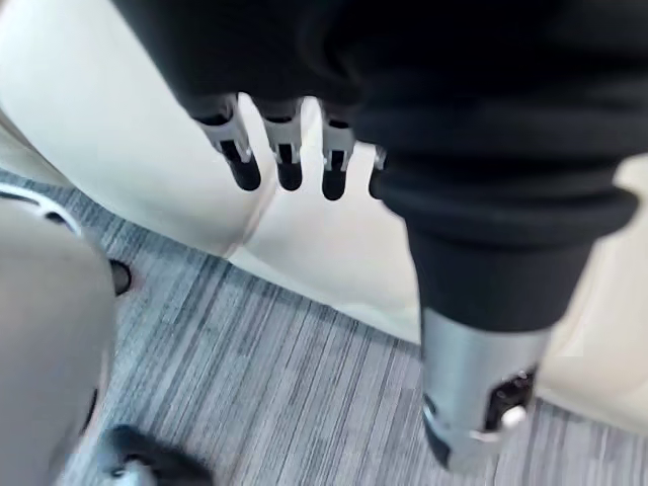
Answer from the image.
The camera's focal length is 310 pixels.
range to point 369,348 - 675 mm.
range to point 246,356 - 577 mm.
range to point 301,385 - 609 mm.
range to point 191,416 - 534 mm.
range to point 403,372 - 703 mm.
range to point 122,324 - 513 mm.
